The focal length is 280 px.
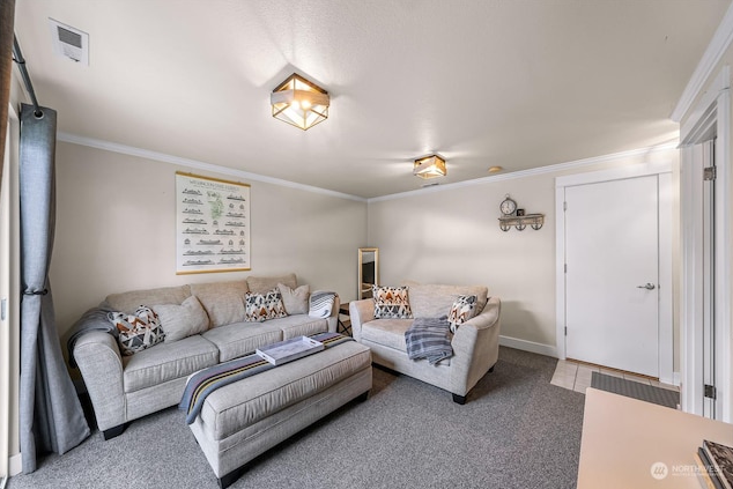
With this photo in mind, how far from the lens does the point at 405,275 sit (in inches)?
190

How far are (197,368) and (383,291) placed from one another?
2.04m

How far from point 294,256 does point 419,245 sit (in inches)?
79.7

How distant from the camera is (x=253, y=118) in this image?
2.10 metres

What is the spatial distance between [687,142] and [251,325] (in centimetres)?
392

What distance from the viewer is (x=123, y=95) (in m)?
1.81

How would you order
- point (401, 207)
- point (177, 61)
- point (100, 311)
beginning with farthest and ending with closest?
point (401, 207) > point (100, 311) > point (177, 61)

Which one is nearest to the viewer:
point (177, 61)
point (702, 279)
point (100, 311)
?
point (177, 61)

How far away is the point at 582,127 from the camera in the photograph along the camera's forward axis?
90.3 inches

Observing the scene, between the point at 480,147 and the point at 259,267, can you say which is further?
the point at 259,267

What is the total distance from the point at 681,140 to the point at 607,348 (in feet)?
7.19

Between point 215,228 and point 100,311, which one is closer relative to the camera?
point 100,311

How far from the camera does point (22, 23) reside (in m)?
1.23

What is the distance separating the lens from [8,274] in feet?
5.17

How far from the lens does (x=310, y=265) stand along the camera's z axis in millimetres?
4382

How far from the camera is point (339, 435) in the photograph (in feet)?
6.43

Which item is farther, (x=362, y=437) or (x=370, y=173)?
(x=370, y=173)

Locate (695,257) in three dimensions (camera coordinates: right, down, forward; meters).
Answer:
(2.19, 0.08, 1.84)

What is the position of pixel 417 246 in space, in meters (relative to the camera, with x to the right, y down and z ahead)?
(0.86, 0.04, 4.63)

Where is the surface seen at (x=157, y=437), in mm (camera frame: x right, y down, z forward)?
(-1466, 1354, 1938)

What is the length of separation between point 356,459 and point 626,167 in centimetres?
370

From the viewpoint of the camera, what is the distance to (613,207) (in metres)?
2.97

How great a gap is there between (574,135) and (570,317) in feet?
6.70
